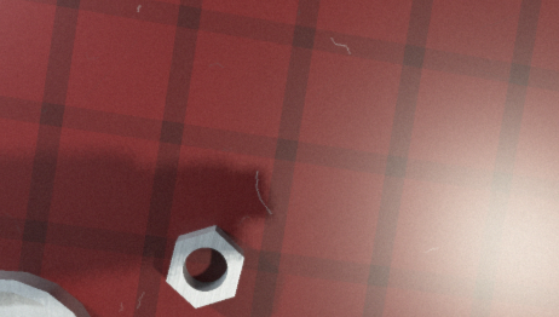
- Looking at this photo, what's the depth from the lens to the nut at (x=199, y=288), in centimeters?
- 25.9 cm.
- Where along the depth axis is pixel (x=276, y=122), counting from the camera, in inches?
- I'd estimate 10.5 in.
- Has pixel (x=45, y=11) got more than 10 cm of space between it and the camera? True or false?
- True.
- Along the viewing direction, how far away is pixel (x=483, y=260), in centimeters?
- I'd say 27.5 cm.
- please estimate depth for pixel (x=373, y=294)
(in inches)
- Roughly 10.8 in.
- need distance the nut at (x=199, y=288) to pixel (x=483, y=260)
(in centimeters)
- The distance is about 11.5 cm.
